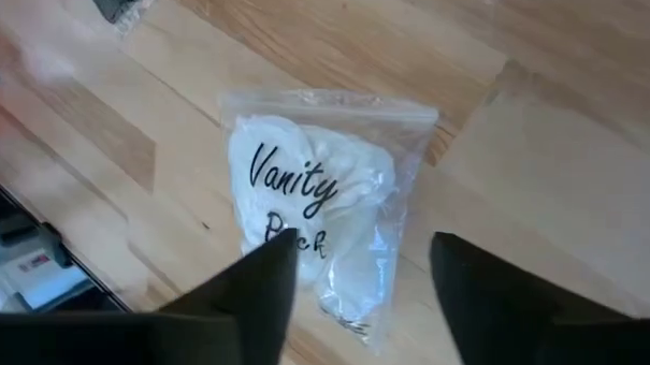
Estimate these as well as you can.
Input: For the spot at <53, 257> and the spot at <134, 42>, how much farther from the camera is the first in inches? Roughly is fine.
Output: 8
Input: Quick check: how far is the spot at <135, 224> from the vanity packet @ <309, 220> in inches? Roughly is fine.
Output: 8
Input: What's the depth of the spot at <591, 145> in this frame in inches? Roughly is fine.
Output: 4
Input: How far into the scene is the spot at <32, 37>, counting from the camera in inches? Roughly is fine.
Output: 9
